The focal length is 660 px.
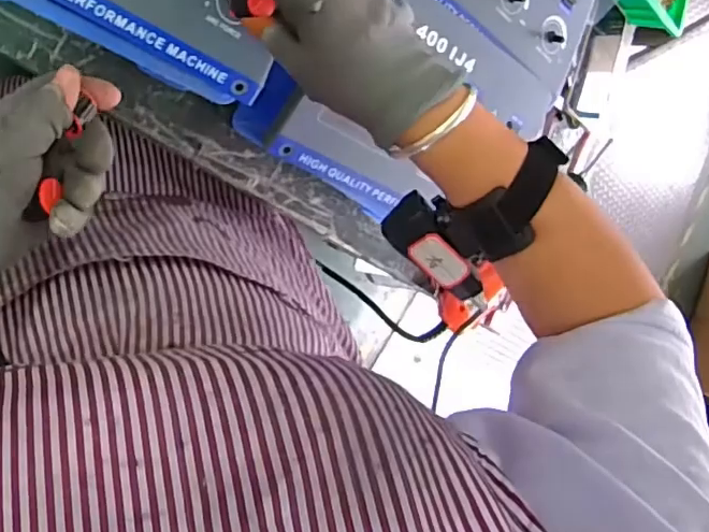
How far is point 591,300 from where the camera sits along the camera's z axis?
1.127 ft

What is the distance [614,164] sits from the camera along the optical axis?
2248 mm

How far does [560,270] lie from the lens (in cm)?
34.3

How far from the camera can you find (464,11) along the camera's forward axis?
0.47 meters

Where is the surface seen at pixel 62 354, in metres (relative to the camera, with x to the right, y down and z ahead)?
(-0.147, 0.050, 0.317)

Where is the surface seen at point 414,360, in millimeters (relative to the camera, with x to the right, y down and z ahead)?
(178, 270, 1875)

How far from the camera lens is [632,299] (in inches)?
13.35

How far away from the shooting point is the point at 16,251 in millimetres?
293

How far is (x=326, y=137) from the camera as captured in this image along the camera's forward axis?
437 millimetres

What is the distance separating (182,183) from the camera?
1.582 feet

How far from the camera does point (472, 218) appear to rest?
0.35 metres

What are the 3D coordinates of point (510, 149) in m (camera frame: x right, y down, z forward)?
(0.084, -0.057, 0.341)
